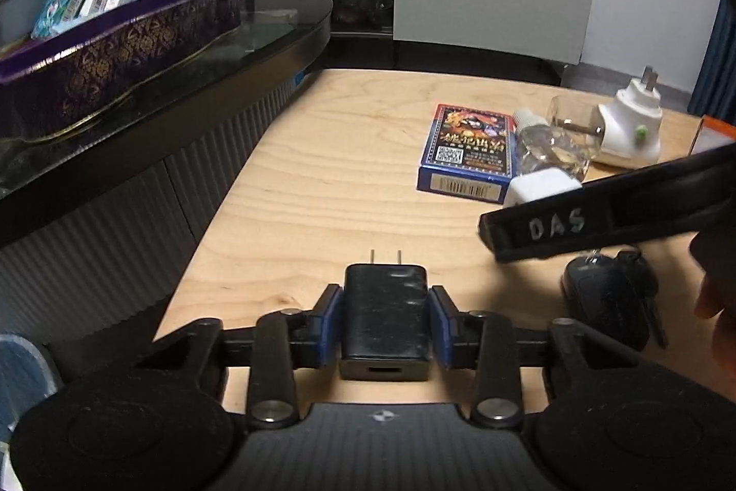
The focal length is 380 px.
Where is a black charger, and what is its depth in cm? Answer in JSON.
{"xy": [386, 320], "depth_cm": 13.8}
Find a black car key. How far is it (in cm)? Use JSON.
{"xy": [609, 300], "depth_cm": 15.6}
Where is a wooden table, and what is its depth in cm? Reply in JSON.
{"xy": [337, 208], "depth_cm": 22.2}
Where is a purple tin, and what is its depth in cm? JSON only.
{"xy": [106, 64], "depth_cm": 18.0}
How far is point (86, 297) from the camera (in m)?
0.262
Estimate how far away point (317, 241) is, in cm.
20.1
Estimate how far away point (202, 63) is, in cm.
24.4
